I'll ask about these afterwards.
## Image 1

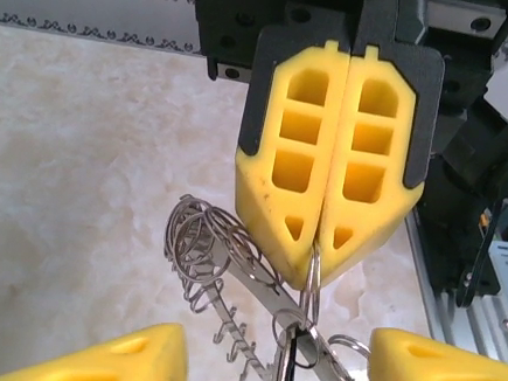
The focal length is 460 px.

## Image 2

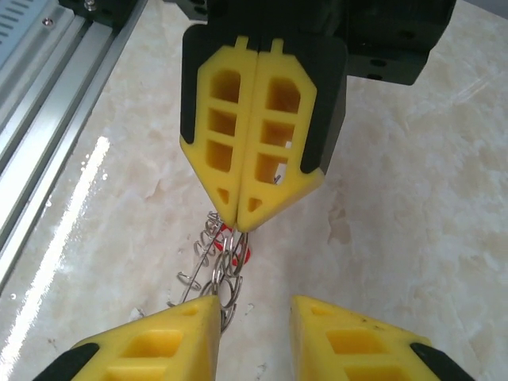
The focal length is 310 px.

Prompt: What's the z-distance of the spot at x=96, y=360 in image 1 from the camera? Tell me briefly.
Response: Approximately 7.6 cm.

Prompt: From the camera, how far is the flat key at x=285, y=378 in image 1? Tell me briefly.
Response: Approximately 12.3 cm.

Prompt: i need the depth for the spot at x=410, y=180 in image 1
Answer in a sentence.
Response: That's 11.8 cm.

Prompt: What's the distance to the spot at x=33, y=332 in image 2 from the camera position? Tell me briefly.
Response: Roughly 23.4 cm from the viewpoint.

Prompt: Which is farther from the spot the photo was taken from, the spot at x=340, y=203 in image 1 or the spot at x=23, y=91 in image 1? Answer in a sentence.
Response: The spot at x=23, y=91 in image 1 is the farther one.

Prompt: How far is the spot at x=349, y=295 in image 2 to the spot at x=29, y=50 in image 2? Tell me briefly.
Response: 40.9 cm

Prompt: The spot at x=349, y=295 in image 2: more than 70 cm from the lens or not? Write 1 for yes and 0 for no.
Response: 0

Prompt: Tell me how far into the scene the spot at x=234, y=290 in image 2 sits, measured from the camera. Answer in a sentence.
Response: It's 28.3 cm away.

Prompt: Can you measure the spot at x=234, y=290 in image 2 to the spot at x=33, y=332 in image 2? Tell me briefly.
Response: Approximately 15.7 cm.

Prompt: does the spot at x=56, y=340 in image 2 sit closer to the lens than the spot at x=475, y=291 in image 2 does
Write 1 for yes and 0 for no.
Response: 1

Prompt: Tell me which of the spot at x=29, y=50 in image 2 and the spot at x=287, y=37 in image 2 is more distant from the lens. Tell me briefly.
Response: Farther: the spot at x=29, y=50 in image 2

